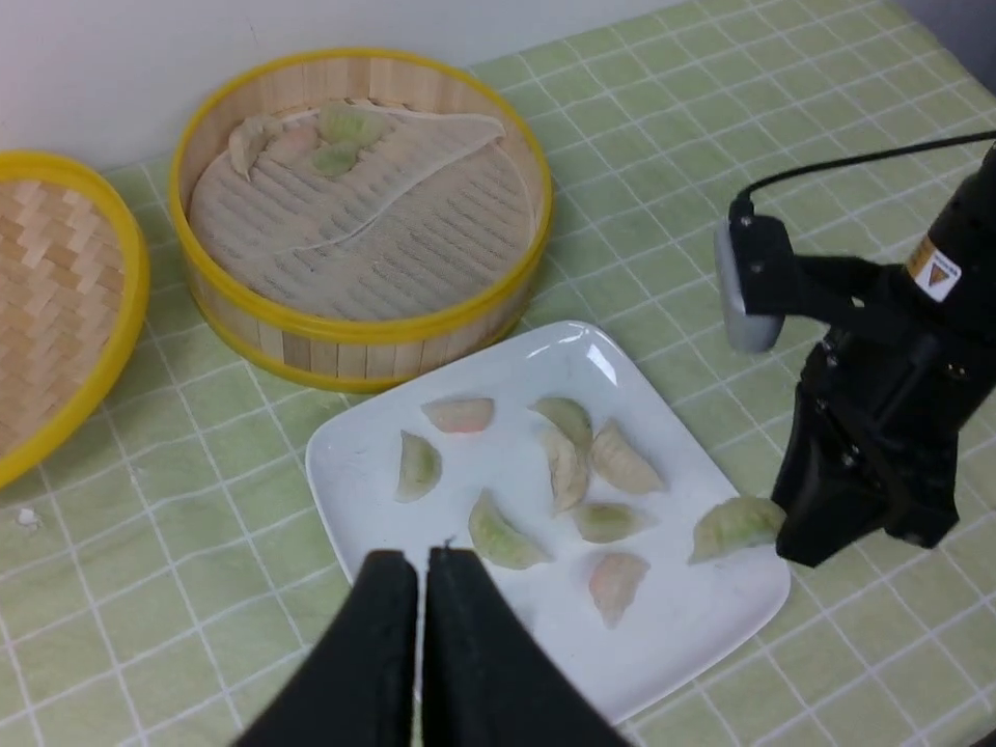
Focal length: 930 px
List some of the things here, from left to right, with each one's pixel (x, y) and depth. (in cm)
beige dumpling: [248, 139]; 67.3 cm
beige dumpling: [292, 147]; 68.3 cm
round bamboo steamer: [301, 348]; 58.9 cm
beige dumpling: [420, 470]; 57.8 cm
beige dumpling: [464, 415]; 60.5 cm
beige dumpling: [493, 537]; 55.6 cm
beige dumpling: [565, 414]; 61.2 cm
beige dumpling: [570, 474]; 58.1 cm
beige dumpling: [597, 523]; 56.6 cm
beige dumpling: [612, 457]; 58.9 cm
beige dumpling: [614, 582]; 54.8 cm
white tray: [684, 618]; 54.8 cm

